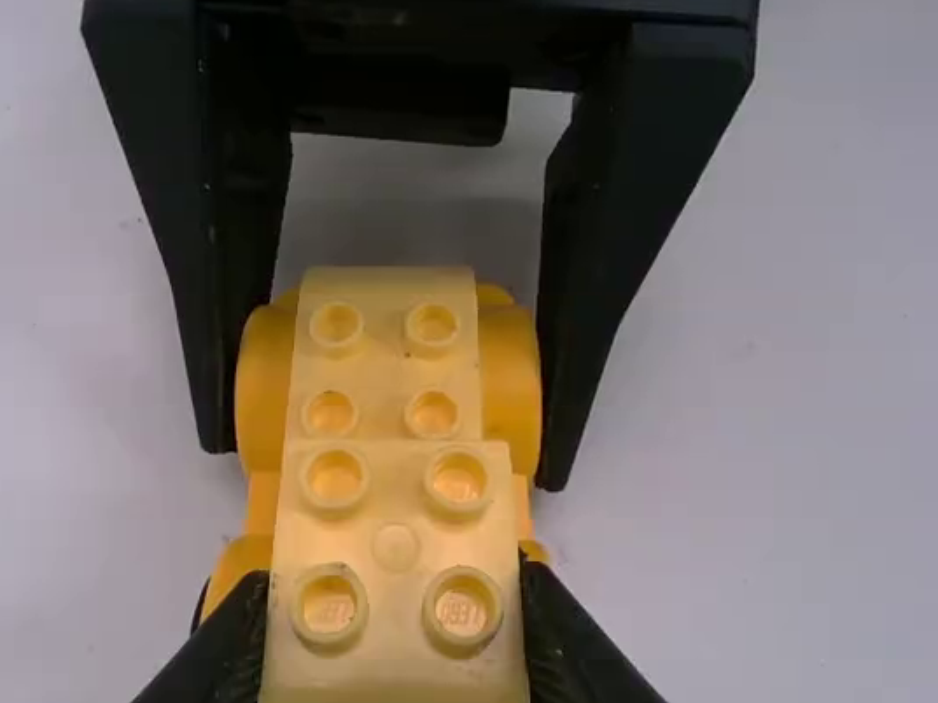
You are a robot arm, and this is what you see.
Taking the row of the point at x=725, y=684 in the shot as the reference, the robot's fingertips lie above it.
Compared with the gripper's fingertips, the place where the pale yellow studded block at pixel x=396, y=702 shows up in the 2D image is lower.
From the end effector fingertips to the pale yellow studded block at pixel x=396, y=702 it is 15 mm.
